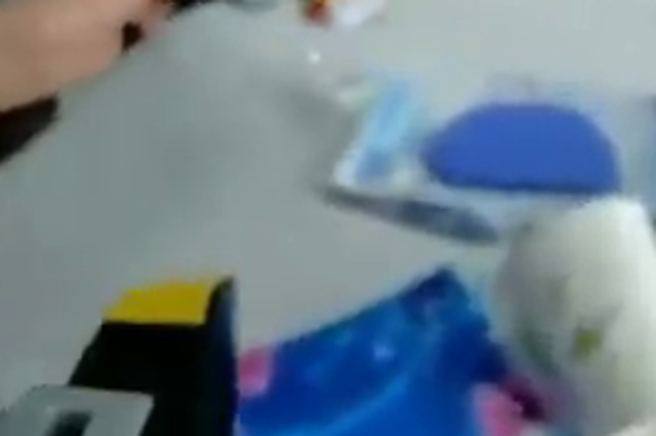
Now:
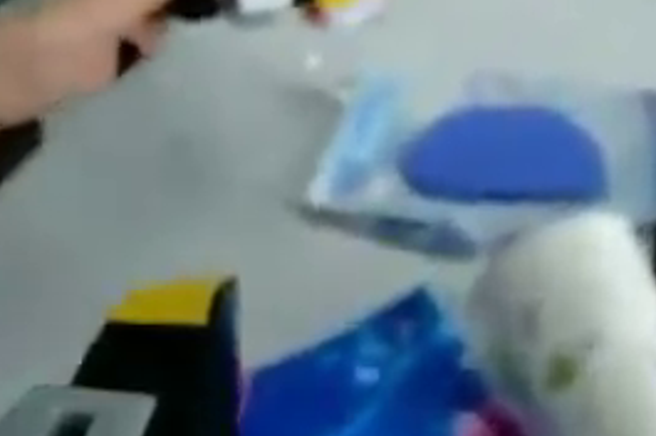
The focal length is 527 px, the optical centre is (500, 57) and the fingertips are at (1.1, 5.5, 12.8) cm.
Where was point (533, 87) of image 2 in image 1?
[552, 88]
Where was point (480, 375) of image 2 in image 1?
[502, 350]
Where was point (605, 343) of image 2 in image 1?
[624, 316]
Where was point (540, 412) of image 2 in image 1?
[560, 381]
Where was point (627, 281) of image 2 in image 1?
[644, 263]
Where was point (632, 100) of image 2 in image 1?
[645, 104]
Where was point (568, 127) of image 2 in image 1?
[585, 126]
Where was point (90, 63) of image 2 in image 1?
[94, 45]
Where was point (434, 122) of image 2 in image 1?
[457, 117]
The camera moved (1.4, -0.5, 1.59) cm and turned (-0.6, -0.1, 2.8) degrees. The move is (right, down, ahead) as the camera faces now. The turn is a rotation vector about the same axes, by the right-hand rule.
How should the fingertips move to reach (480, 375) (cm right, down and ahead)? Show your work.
Match in image 1: (502, 350)
Lens distortion: too large to triangulate
Depth by eye ≈ 16.9 cm
Right of the camera ≈ -0.7 cm
Down from the camera ≈ 11.8 cm
From the fingertips = (right, down, depth) − fingertips = (-0.7, 11.8, 16.9) − (1.1, 5.5, 12.8) = (-1.8, 6.3, 4.1) cm
Between the fingers? no
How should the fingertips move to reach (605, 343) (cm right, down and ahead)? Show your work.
Match in image 1: (624, 316)
Lens distortion: too large to triangulate
Depth by eye ≈ 14.2 cm
Right of the camera ≈ 3.2 cm
Down from the camera ≈ 8.8 cm
From the fingertips = (right, down, depth) − fingertips = (3.2, 8.8, 14.2) − (1.1, 5.5, 12.8) = (2.1, 3.3, 1.4) cm
Between the fingers? no
